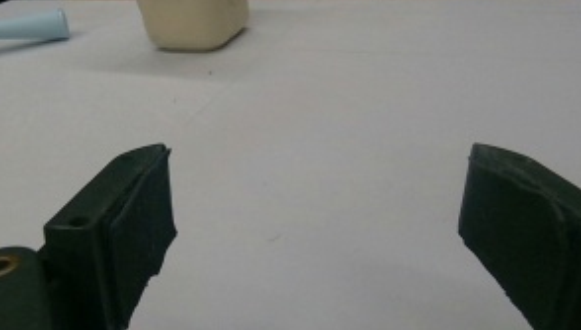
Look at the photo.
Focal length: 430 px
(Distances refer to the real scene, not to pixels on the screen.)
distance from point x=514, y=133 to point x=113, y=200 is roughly twenty-two centimetres
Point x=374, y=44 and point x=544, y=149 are seventeen centimetres apart.
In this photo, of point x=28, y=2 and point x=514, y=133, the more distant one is point x=28, y=2.
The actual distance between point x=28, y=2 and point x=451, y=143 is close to sixty-six centimetres.
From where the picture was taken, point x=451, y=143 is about twenty-three centimetres away.
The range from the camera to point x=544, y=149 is twenty-two centimetres.
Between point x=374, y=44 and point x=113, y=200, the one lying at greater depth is point x=374, y=44.
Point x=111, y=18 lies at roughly fifty-one centimetres from the camera.
